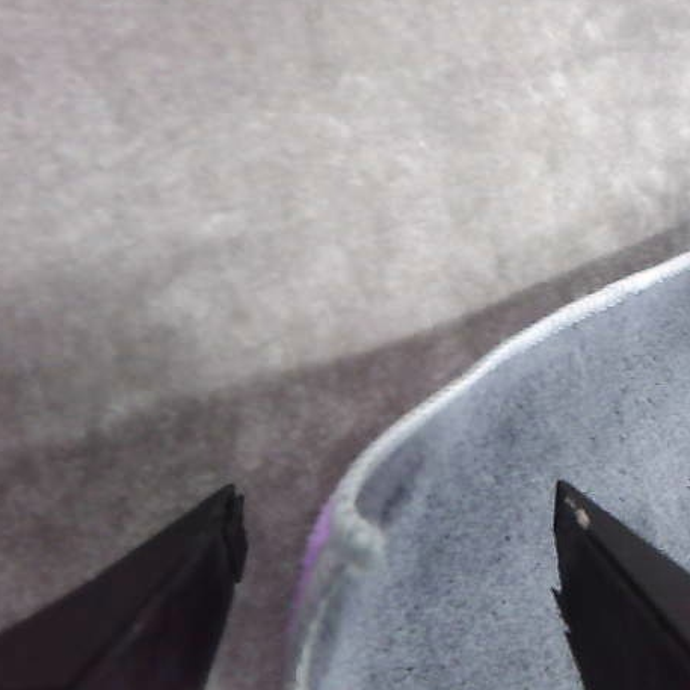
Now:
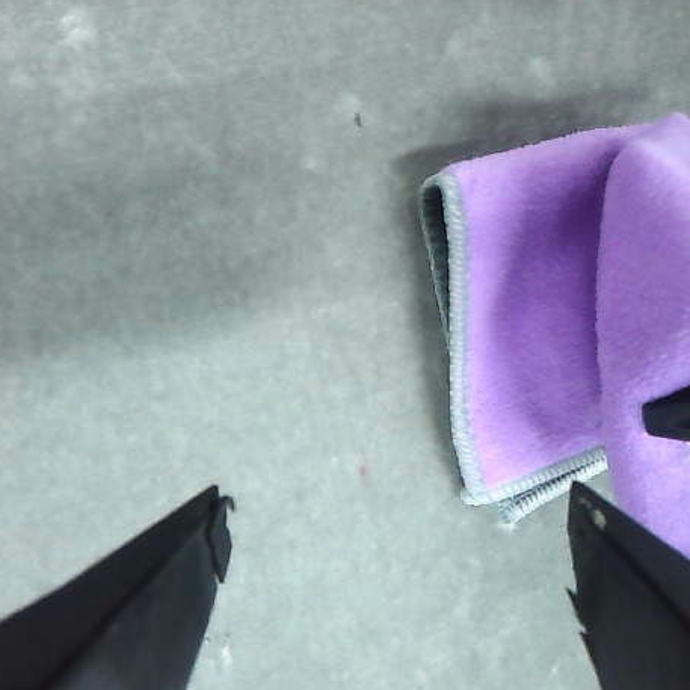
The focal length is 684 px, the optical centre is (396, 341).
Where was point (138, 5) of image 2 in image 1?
out of view
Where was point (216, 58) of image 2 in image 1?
out of view
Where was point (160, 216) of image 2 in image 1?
out of view
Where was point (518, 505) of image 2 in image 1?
out of view
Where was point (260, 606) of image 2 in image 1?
out of view
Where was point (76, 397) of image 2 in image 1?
out of view
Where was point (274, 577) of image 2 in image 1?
out of view
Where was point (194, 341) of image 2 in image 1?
out of view
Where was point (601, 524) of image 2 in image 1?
on the gripper
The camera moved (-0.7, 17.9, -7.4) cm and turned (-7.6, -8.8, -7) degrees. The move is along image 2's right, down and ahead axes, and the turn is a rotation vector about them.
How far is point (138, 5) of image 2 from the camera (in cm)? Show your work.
Match in image 1: out of view, so can't triangulate
Depth by eye ~ 18.9 cm
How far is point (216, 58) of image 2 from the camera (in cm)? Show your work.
Match in image 1: out of view, so can't triangulate
Depth by eye ~ 19.8 cm
